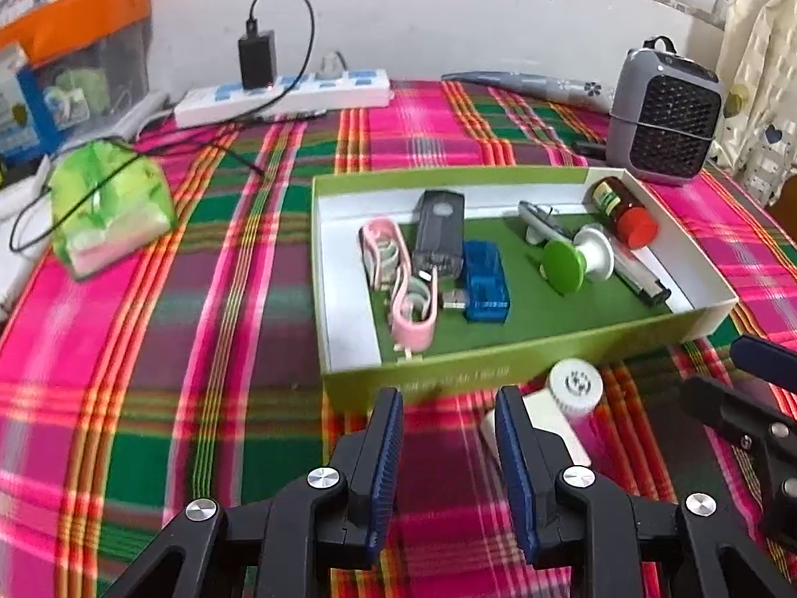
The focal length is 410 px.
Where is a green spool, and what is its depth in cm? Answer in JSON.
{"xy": [570, 258], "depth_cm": 22.0}
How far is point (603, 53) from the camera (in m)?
0.629
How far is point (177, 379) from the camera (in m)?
0.172
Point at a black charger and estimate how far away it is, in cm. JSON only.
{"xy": [257, 59], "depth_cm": 36.2}
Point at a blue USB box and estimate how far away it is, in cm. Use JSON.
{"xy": [483, 281], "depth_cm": 21.9}
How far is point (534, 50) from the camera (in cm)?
61.1
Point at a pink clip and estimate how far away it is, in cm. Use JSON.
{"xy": [396, 266], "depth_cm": 22.5}
